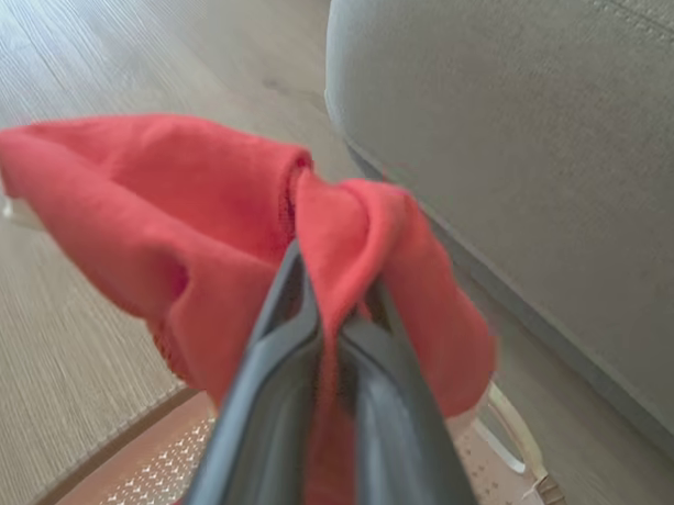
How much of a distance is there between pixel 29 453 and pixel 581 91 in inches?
20.17

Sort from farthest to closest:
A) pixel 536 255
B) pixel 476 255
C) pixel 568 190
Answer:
pixel 476 255 > pixel 536 255 > pixel 568 190

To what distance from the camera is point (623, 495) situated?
1.543 feet

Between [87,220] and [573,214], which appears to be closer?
[87,220]

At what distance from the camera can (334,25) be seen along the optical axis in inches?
17.90

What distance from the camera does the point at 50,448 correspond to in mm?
477

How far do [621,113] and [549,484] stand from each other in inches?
8.51

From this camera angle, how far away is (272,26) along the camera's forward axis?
0.797 meters

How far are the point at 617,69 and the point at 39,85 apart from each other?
0.728 m

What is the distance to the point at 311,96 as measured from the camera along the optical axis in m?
0.714

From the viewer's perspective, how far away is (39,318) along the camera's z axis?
53.9 centimetres

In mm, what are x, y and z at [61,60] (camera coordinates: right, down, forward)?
(-399, -276, 744)

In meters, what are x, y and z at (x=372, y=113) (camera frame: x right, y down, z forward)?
(0.030, -0.122, 0.459)

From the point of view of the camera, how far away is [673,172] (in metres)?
0.283

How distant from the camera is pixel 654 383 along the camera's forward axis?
0.367 metres

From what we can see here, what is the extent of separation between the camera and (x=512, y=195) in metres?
0.378

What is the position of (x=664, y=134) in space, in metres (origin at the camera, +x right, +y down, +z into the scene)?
(0.176, -0.063, 0.279)

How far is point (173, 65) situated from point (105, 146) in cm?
70.3

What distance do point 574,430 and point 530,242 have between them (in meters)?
0.213

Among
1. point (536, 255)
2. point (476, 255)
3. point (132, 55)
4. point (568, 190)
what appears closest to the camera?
point (568, 190)

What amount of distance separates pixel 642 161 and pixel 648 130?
0.061 feet

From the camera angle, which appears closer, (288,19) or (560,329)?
(560,329)

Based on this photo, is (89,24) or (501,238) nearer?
(501,238)
